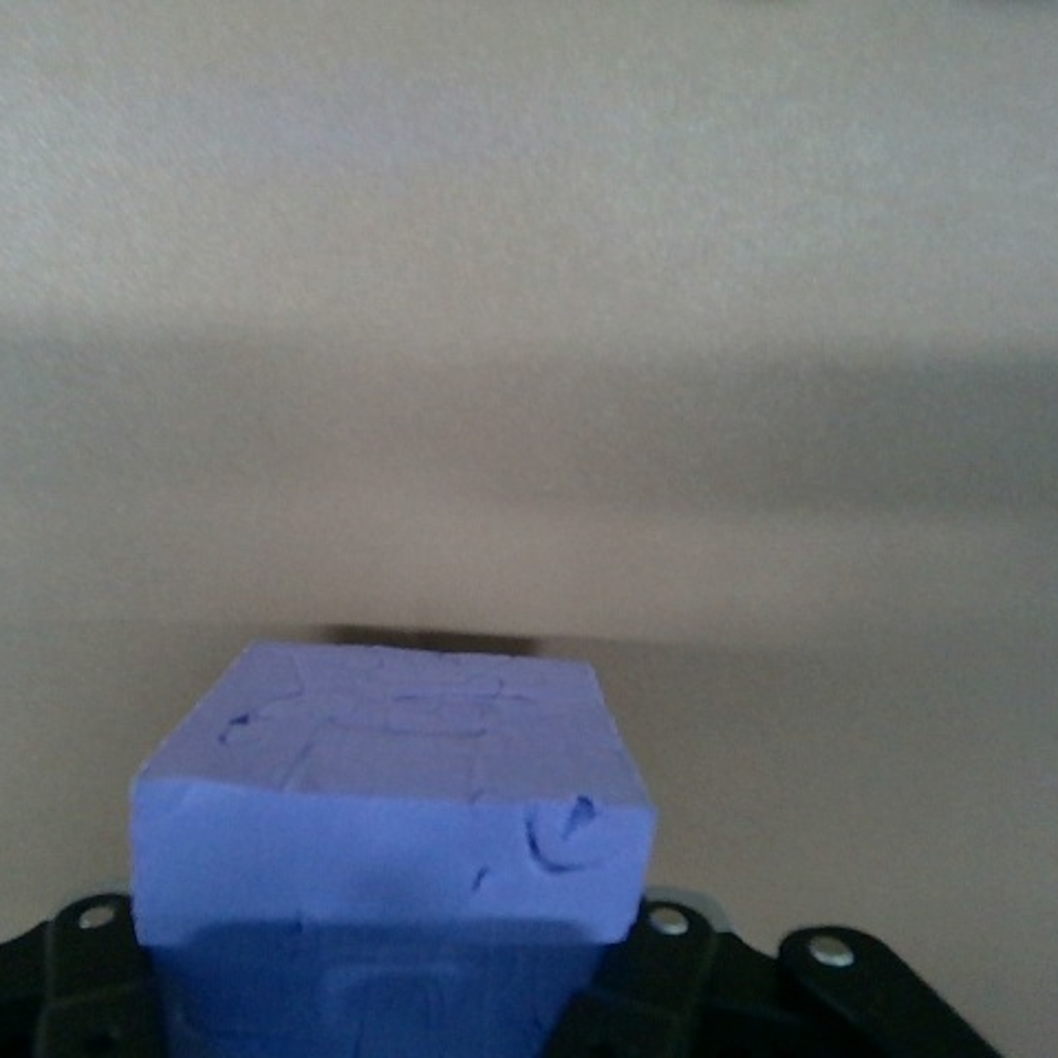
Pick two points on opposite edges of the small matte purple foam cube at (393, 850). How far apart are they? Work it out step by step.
Actual size: about 6.1 cm
Opposite edges: (135, 850), (649, 850)
Apparent size = 649 - 135 = 514 px
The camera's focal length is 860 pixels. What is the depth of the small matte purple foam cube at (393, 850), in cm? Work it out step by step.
Distance from the camera = focal length * actual size / apparent size = 860 * 6.1 / 514 = 10.2 cm
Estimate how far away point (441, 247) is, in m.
0.151
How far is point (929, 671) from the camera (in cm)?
17.6
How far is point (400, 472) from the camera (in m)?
0.161
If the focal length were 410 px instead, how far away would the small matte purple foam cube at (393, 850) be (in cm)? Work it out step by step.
Distance from the camera = focal length * actual size / apparent size = 410 * 6.1 / 514 = 4.9 cm
